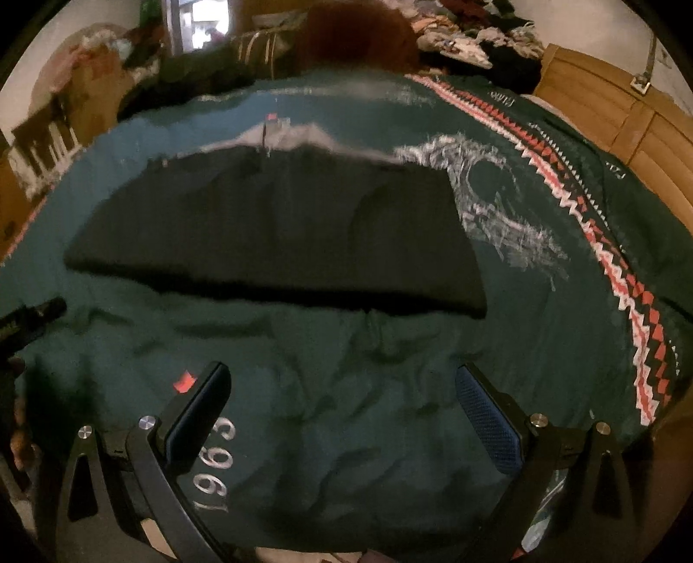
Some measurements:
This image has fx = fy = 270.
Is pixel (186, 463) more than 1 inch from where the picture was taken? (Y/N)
Y.
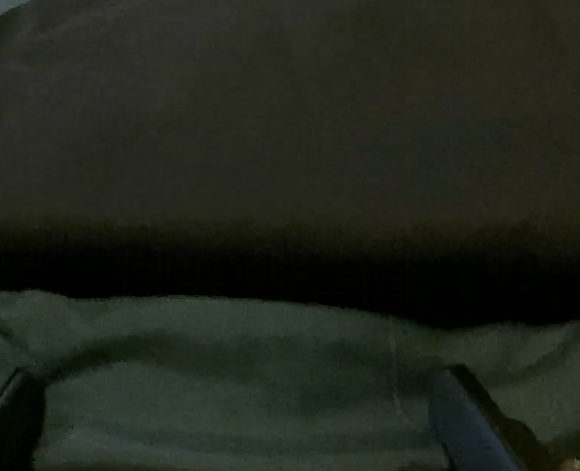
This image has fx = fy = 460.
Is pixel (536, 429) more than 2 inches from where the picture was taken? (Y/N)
Y.
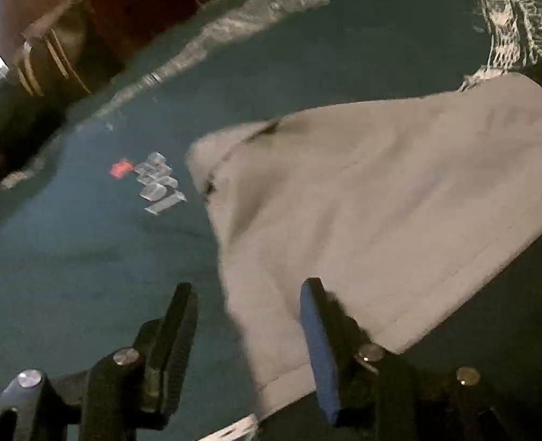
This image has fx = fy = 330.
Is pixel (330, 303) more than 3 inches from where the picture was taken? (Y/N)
Y.
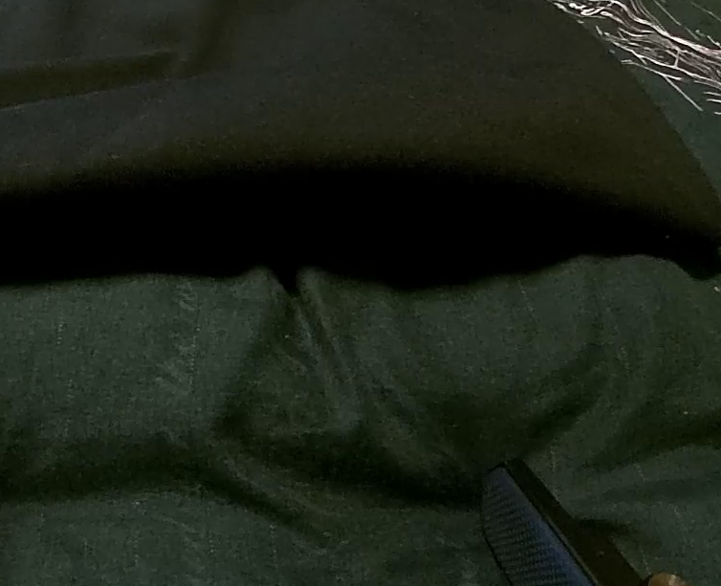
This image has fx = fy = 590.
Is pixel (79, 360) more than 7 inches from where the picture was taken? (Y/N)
N.
